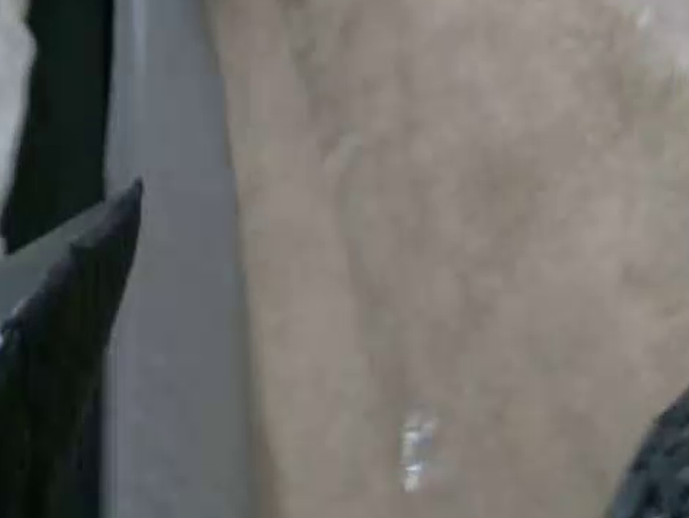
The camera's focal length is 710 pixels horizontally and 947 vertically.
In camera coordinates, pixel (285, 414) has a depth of 74.5 cm.
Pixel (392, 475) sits 63.1 cm from the camera.
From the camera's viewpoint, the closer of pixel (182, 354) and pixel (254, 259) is pixel (182, 354).
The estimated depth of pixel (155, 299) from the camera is 69.2 cm.
